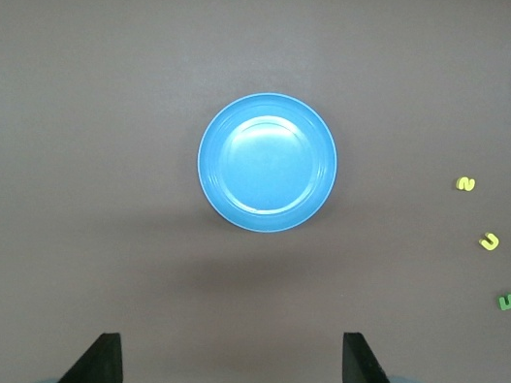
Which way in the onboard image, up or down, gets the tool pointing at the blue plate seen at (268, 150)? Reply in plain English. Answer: Up, in its own frame.
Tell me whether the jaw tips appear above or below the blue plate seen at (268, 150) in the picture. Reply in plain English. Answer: The jaw tips appear below the blue plate seen at (268, 150) in the picture.
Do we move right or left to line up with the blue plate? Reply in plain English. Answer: Should be right.
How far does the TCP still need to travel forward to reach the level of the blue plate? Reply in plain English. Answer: Something like 39.2 cm.
